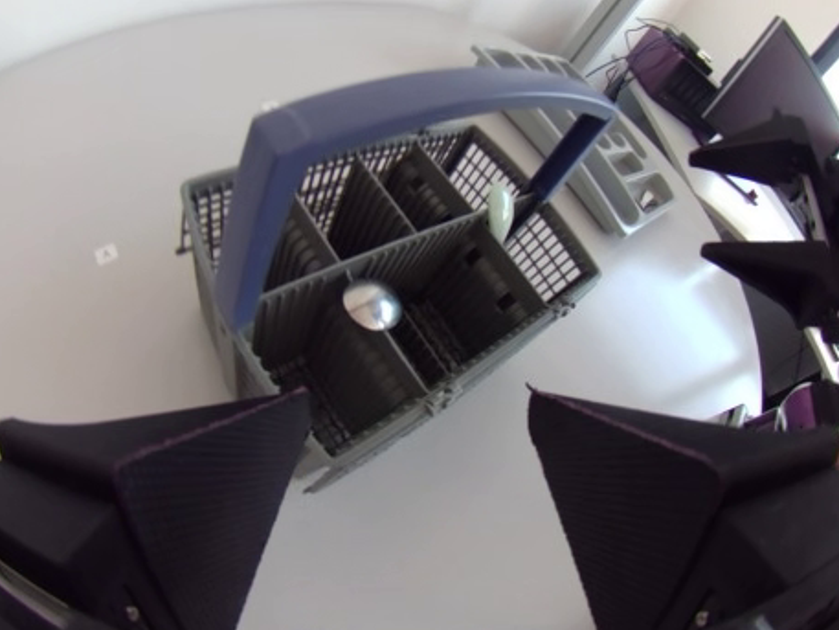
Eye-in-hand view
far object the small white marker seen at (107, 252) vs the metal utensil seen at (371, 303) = The small white marker.
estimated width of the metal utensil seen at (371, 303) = 3.0 cm.
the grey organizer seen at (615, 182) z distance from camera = 53.9 cm.
